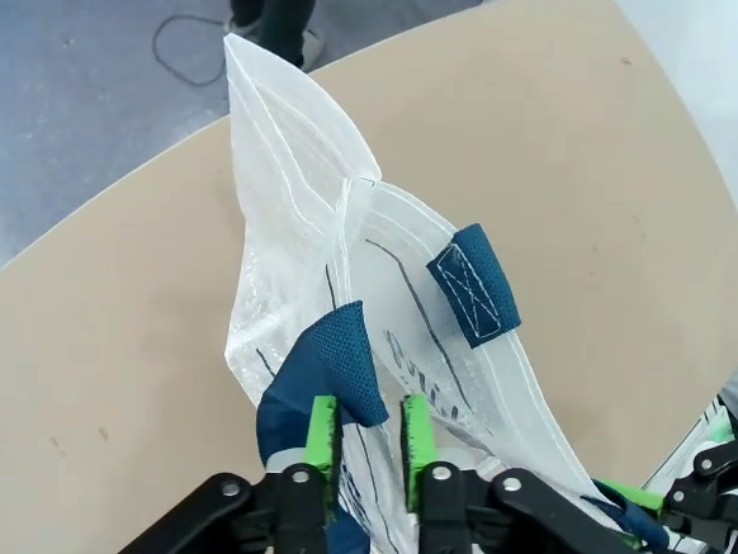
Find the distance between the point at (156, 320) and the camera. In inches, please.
Depth: 15.0 inches.
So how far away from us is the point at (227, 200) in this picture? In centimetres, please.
The point at (227, 200) sits about 40.5 centimetres away.
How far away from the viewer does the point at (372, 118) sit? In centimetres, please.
44.2 centimetres, roughly.
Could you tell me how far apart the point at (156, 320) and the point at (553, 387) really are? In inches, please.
Just about 15.6 inches.
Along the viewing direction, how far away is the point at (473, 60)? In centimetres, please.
The depth is 47.3 centimetres.
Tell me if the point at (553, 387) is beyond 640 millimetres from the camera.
nope
